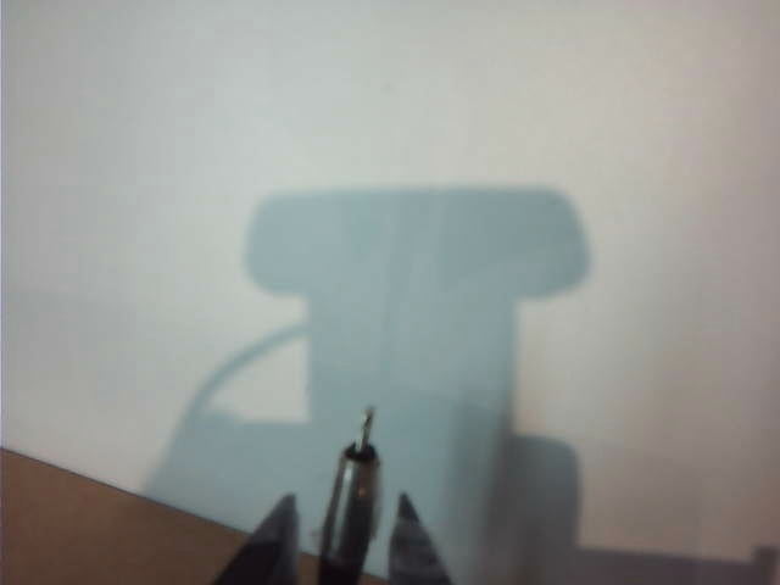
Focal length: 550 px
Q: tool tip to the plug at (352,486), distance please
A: About 0.007 m
